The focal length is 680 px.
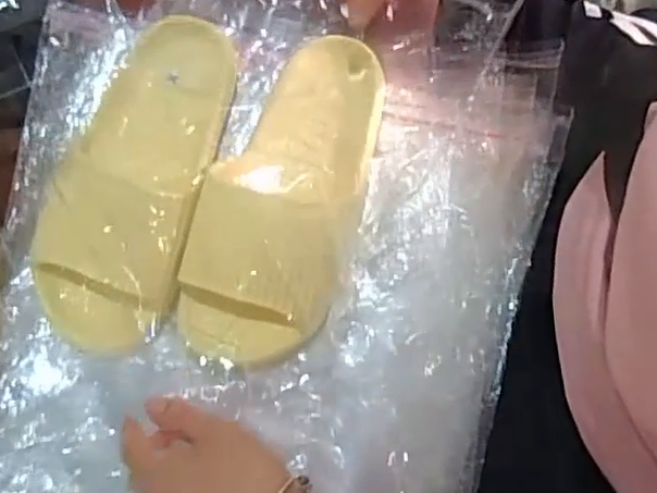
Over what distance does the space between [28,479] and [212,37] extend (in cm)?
33.8

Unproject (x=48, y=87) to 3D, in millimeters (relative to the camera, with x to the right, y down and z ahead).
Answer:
(-210, -119, 502)

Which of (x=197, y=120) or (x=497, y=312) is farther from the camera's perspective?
(x=197, y=120)

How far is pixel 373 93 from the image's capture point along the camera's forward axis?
493 millimetres

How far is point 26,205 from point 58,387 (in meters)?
0.133

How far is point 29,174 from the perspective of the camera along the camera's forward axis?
503mm

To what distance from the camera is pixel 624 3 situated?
2.518ft

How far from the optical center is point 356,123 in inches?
19.32

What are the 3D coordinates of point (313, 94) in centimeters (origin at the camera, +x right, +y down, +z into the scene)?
(-1.1, -11.2, 49.2)

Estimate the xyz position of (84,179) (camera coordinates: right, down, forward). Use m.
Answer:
(-0.165, -0.046, 0.455)

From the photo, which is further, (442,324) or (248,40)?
(248,40)

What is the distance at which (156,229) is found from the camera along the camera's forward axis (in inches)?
17.03

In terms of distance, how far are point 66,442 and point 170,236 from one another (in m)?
0.163

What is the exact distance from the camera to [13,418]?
466 millimetres

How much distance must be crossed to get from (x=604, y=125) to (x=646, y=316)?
0.575 ft

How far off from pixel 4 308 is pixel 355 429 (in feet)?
0.833

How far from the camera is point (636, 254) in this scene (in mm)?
326

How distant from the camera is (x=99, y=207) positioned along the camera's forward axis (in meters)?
0.441

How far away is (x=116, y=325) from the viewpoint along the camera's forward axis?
46.9 centimetres

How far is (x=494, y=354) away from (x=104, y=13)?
37.9cm
